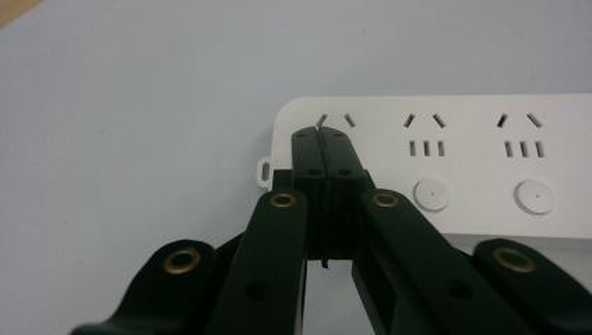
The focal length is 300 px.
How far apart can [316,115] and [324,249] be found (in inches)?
3.18

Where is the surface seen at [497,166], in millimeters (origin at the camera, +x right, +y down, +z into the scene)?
(89, 0, 134)

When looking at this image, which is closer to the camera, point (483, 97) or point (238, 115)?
point (483, 97)

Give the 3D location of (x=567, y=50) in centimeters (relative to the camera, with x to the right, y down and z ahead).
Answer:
(16.4, -7.1, 18.2)

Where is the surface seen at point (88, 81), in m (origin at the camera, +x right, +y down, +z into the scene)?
(-0.148, -0.062, 0.215)

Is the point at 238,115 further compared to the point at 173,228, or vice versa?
the point at 238,115

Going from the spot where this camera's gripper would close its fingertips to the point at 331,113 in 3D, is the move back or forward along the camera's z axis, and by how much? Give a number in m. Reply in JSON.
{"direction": "forward", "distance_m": 0.043}

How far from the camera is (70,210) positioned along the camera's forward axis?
0.599ft

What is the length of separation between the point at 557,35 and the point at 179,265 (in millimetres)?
247

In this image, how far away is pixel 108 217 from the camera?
178 mm

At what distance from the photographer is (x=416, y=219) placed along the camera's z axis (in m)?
0.069

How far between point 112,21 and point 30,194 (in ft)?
0.459

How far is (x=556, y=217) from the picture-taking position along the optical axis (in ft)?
0.408

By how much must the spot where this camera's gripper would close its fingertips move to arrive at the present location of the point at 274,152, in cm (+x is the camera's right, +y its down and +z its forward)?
(-1.5, -0.3, 3.9)

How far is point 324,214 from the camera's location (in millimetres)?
84

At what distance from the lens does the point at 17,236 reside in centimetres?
18.1

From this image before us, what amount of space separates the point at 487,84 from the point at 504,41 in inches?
1.39

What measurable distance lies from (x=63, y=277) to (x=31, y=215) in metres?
0.048

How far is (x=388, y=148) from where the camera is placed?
0.142 m

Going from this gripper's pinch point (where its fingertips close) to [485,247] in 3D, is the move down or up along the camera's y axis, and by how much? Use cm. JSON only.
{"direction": "down", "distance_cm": 2.1}

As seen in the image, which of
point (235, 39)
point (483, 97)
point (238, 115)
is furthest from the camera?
point (235, 39)

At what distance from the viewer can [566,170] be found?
0.130 m

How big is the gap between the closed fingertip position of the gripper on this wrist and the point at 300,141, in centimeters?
0.6

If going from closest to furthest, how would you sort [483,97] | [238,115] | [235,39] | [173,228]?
[483,97]
[173,228]
[238,115]
[235,39]

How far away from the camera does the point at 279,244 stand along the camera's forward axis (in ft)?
0.202

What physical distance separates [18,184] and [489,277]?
25.4 centimetres
